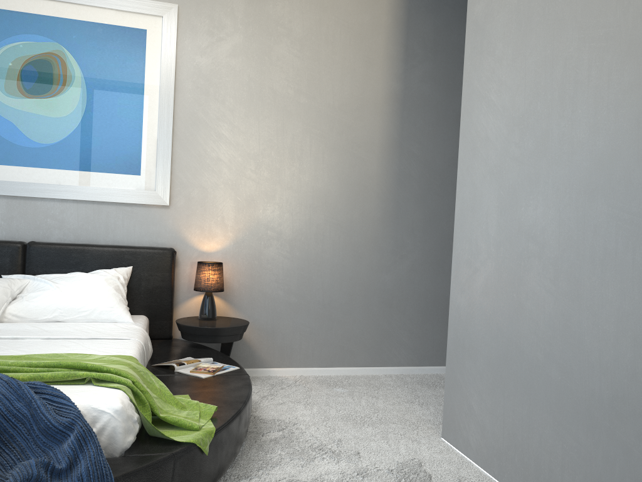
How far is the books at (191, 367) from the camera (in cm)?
315.3
